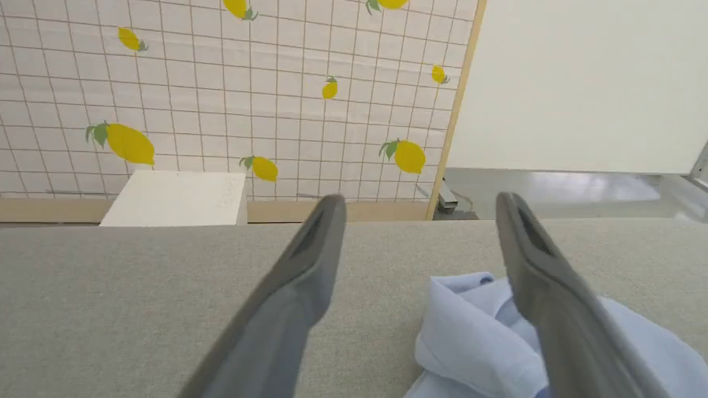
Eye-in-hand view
Q: i need the depth for the surface at (450,1)
A: approx. 73.5 cm
Q: How far is the surface at (54,324) from where the picture was taken?
A: approx. 28.7 cm
Q: How much greater is the camera distance to the surface at (658,152) than to the surface at (420,20)?
A: approx. 51.5 cm
Q: Which is at less depth: the surface at (114,139) or the surface at (686,196)?
A: the surface at (114,139)
